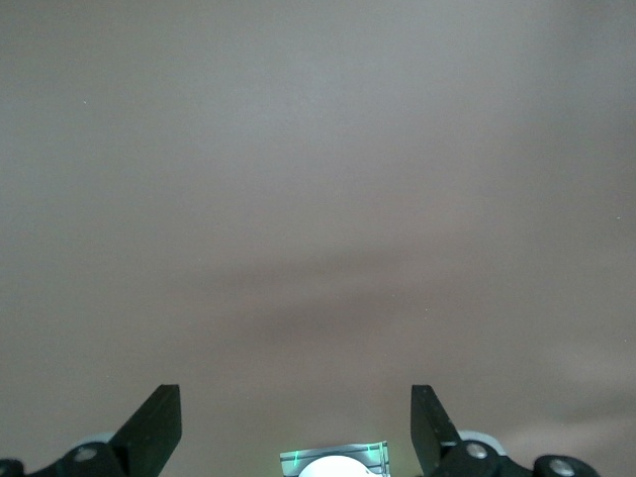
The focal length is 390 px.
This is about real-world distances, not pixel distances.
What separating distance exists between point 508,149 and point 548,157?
0.067m

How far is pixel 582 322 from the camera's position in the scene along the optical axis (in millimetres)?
658

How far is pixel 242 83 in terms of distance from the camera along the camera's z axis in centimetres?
57.7

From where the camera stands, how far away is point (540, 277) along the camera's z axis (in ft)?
2.106

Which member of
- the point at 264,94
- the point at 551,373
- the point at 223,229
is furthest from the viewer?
the point at 551,373

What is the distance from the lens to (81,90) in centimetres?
57.6

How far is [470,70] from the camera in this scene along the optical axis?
0.578 metres

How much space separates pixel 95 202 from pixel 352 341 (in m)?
0.467

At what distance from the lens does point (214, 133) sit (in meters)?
0.591

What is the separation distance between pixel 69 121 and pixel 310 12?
39.1 centimetres

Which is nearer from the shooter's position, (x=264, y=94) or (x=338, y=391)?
(x=264, y=94)

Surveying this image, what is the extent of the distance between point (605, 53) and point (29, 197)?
35.35 inches

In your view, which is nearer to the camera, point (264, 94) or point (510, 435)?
point (264, 94)

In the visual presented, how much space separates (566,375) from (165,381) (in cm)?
70.1

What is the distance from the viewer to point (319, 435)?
2.278 feet

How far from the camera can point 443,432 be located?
11.3 centimetres

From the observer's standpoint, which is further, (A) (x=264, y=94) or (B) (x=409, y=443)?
(B) (x=409, y=443)

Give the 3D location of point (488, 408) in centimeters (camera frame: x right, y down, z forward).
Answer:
(30.5, 30.4, 68.8)

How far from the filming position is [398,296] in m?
0.645

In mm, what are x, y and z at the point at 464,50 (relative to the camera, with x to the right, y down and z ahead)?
(215, -277, 572)

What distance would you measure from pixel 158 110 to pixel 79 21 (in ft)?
0.517

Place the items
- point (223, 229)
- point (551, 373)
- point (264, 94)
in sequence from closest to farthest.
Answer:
point (264, 94)
point (223, 229)
point (551, 373)

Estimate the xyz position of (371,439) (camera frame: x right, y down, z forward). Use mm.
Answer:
(96, 361, 697)
